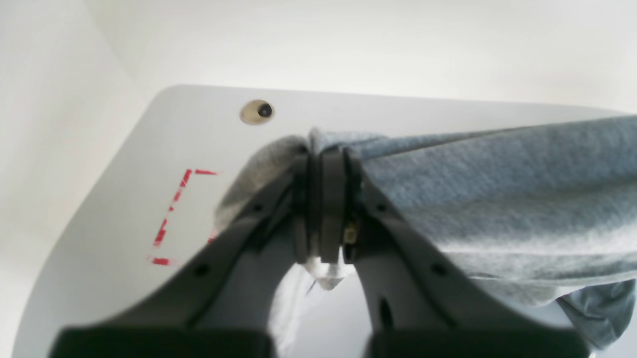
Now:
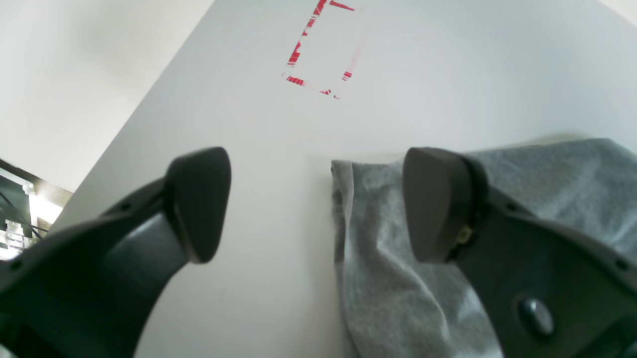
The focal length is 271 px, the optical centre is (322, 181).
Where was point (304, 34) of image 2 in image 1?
[171, 209]
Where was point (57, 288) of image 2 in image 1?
on the gripper
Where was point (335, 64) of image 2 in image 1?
[198, 232]
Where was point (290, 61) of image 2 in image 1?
[156, 241]
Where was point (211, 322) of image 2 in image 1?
out of view
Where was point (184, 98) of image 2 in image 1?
[46, 309]
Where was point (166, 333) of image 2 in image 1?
out of view
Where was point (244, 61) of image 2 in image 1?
[111, 252]
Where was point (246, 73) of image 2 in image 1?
[111, 265]
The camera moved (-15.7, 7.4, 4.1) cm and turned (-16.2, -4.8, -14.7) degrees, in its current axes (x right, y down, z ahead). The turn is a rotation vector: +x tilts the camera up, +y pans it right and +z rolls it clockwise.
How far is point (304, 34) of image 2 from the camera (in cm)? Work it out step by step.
Match in image 1: (171, 209)
Lens distortion: small
Corrected for the turn = (171, 209) rotated by (16.2, 4.8, 14.7) degrees = (203, 97)
Disparity in x = 203 - 304 = -101 px
Pixels from centre = 203 - 322 = -119 px
Depth = (focal length * move right - pixels from centre * move ahead) / disparity = (271 * (-15.7) - (-119) * 4.1) / (-101) = (-4254.7 - (-487.9)) / (-101) = -3766.8 / (-101) = 37.3 cm
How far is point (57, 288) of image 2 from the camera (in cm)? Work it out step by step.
Match in image 1: it moves with the camera, so can't triangulate
Depth by eye ~ 5.0 cm
